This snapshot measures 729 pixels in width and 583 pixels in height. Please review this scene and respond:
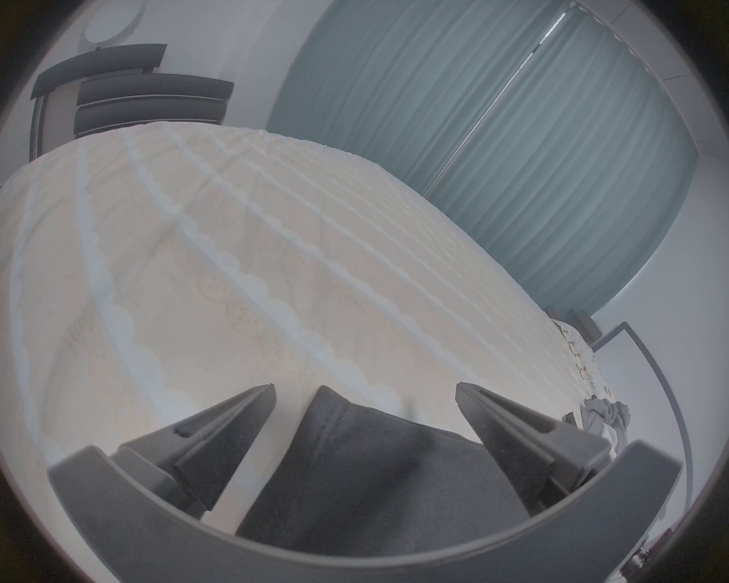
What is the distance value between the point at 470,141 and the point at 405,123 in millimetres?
448

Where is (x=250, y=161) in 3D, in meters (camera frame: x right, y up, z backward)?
(-0.181, 0.208, -0.254)

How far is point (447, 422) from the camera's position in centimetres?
13.0

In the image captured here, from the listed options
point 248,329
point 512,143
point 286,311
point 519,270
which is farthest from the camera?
point 519,270

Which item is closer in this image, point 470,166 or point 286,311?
point 286,311

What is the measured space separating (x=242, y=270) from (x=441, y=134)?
1.477 metres

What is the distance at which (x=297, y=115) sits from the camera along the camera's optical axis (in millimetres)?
1312

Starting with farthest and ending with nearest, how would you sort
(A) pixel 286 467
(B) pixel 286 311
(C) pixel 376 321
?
1. (C) pixel 376 321
2. (B) pixel 286 311
3. (A) pixel 286 467

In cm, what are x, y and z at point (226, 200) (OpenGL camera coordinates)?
(-14.1, 9.3, -16.7)

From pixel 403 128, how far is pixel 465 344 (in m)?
1.477

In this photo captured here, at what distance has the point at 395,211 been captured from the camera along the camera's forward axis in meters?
0.438

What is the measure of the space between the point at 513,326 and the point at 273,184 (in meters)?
0.540

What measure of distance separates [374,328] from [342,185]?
33.7 centimetres

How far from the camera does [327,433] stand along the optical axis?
3.26 inches

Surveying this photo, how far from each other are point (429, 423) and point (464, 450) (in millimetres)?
33

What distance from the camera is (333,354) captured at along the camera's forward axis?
0.125 metres

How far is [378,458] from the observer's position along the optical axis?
0.085 metres

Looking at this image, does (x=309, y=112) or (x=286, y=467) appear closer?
(x=286, y=467)

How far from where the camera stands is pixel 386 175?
0.830 m

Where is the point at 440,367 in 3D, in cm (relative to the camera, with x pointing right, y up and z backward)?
(7.1, -7.0, -16.9)

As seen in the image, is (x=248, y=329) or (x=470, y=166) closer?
(x=248, y=329)

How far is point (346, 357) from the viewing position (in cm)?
12.8

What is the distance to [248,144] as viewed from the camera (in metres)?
0.303
